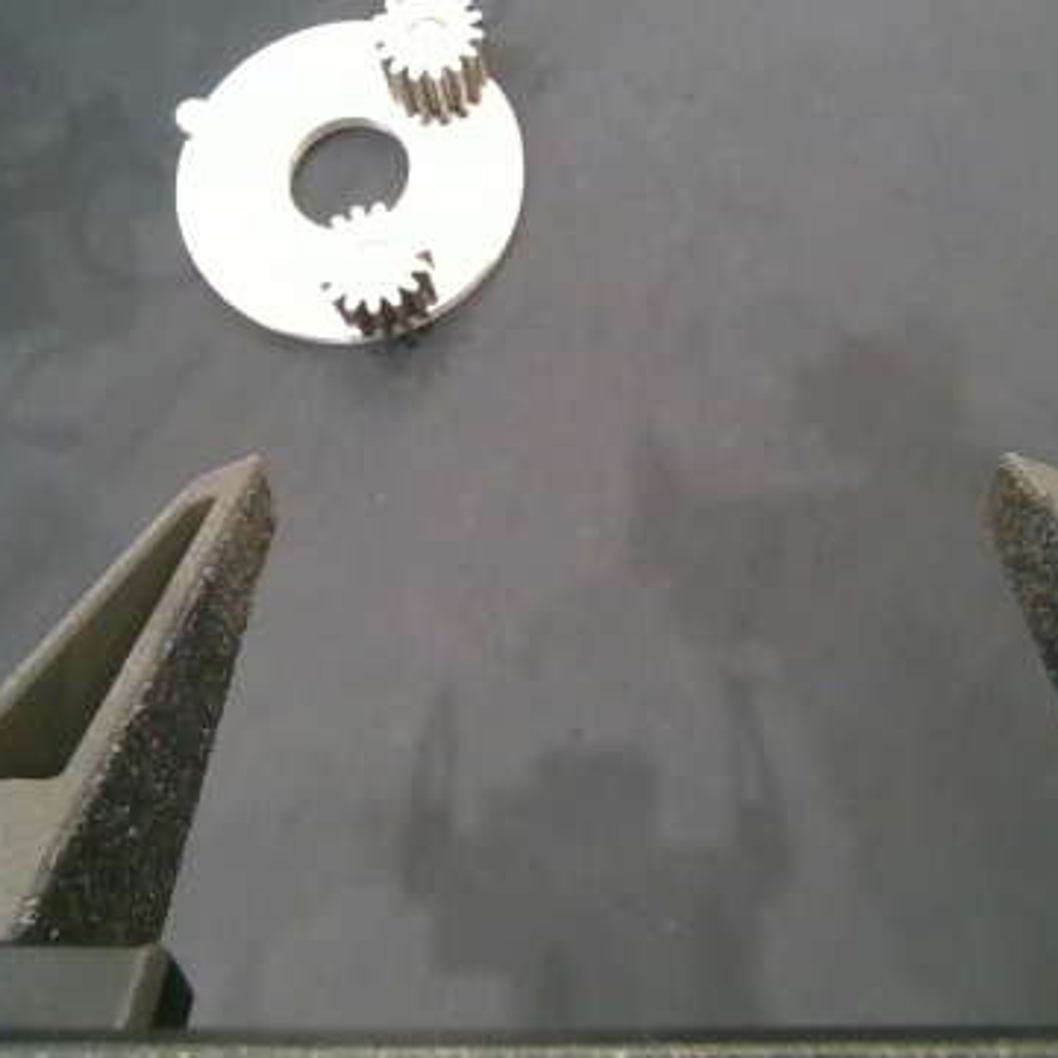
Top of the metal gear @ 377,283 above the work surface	0.03 m.
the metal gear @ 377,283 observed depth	0.34 m.
